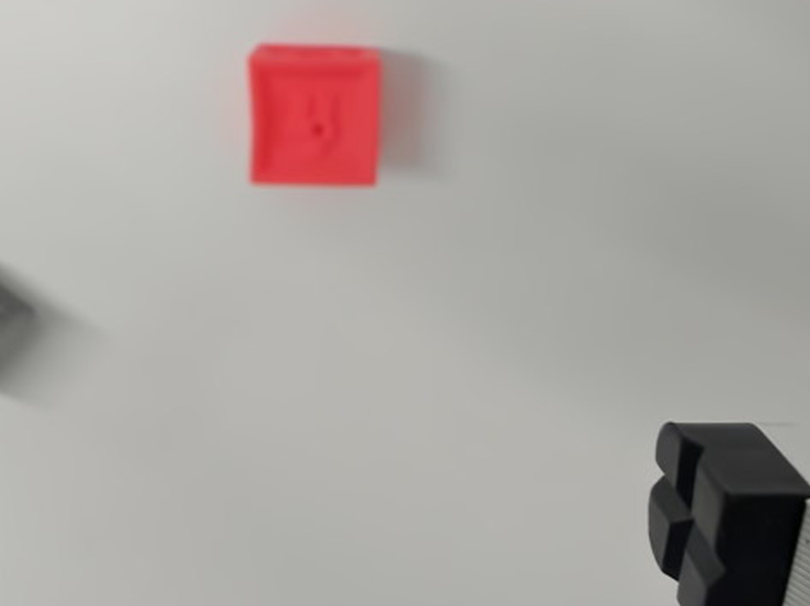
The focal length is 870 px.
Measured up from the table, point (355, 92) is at 4.5cm.
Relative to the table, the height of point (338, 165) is 4.7cm.
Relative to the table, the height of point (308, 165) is 4.8cm.
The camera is 40.0cm above the table.
